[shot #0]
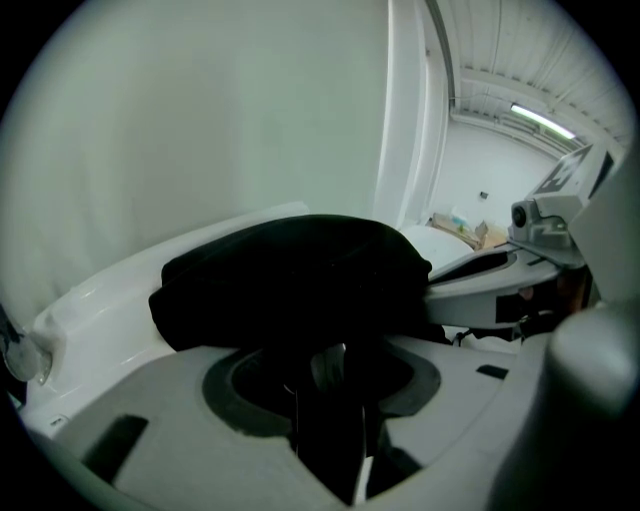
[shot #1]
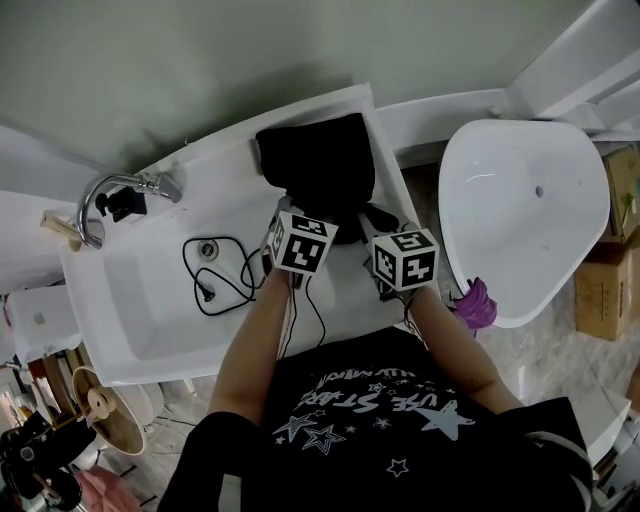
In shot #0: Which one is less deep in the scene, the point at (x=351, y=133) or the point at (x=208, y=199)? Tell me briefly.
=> The closer one is the point at (x=208, y=199).
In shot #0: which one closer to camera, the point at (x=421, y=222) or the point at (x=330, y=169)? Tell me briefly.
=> The point at (x=330, y=169) is nearer the lens.
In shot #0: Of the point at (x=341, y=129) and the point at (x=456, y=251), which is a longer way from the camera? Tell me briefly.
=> The point at (x=456, y=251) is farther.
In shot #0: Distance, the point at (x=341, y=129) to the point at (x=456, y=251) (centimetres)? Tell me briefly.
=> I'd say 107.5 cm.
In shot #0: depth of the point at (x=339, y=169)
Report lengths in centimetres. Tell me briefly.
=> Depth: 57.1 cm.
